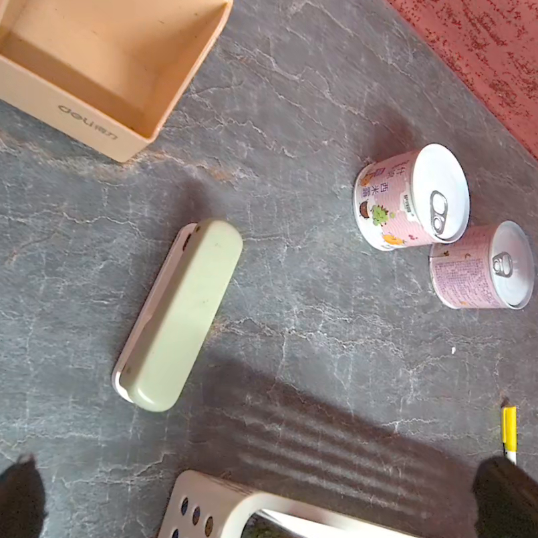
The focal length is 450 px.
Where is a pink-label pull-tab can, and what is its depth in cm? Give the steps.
Location: (465, 275)
Edges: (429, 265), (534, 265)
Size in the image = 534 − 429 = 105 px
Actual size ≈ 9.6 cm
Distance = focal length × actual size ÷ size in the image = 450 × 9.6 ÷ 105 = 41.1 cm
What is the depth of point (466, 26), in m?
0.49
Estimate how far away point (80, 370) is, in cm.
24.7
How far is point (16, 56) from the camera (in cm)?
24.1
